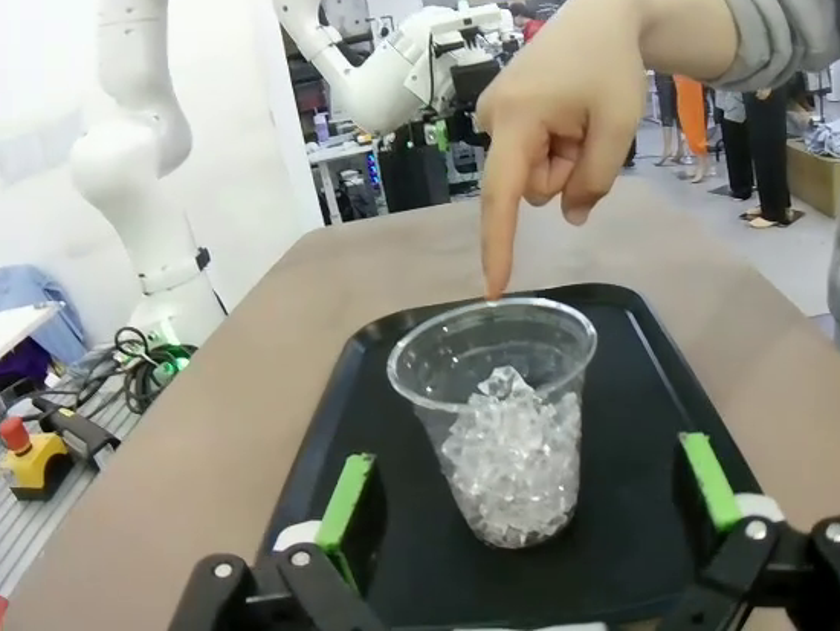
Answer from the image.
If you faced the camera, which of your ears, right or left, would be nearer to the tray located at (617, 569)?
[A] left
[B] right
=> [A] left
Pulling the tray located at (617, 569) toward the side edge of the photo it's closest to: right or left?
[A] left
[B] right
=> [B] right
